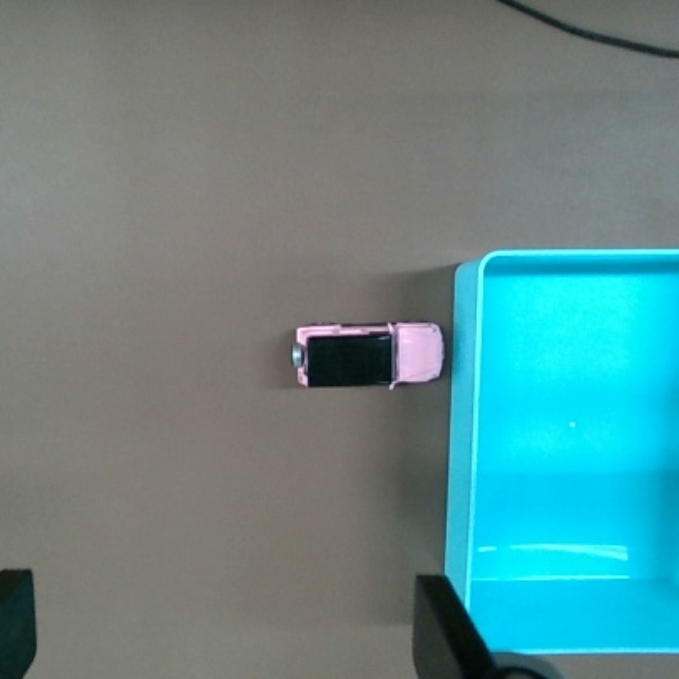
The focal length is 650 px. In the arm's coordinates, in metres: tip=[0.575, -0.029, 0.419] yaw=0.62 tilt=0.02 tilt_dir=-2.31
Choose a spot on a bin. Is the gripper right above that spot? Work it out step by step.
Bin: at (464, 449)
Where the gripper would land: (266, 359)
Gap right in the picture ≈ 0.160 m
Gap up in the picture ≈ -0.064 m
Picture right, in the arm's axes = (cos(yaw), sin(yaw)) = (cos(0.62), sin(0.62)) = (0.814, 0.581)
Picture up, in the arm's axes = (-sin(yaw), cos(yaw)) = (-0.581, 0.814)
Move = gap right * picture right + gap up * picture up = 0.160 * (0.814, 0.581) + (-0.064) * (-0.581, 0.814) = (0.167, 0.041) m
Goal = tip + move = (0.575, -0.029) + (0.167, 0.041) = (0.742, 0.012) m
Distance to move = sqrt(0.167^2 + 0.041^2) = 0.172 m
Lined up (within 0.02 m)? 0.172 >= 0.02, so no
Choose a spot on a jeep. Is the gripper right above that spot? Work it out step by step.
Jeep: at (367, 357)
Where the gripper would land: (266, 359)
Gap right in the picture ≈ 0.083 m
Gap up in the picture ≈ 0.008 m
Picture right, in the arm's axes = (cos(yaw), sin(yaw)) = (cos(0.62), sin(0.62)) = (0.814, 0.581)
Picture up, in the arm's axes = (-sin(yaw), cos(yaw)) = (-0.581, 0.814)
Move = gap right * picture right + gap up * picture up = 0.083 * (0.814, 0.581) + 0.008 * (-0.581, 0.814) = (0.063, 0.055) m
Goal = tip + move = (0.575, -0.029) + (0.063, 0.055) = (0.638, 0.026) m
Distance to move = sqrt(0.063^2 + 0.055^2) = 0.084 m
Lined up (within 0.02 m)? 0.084 >= 0.02, so no
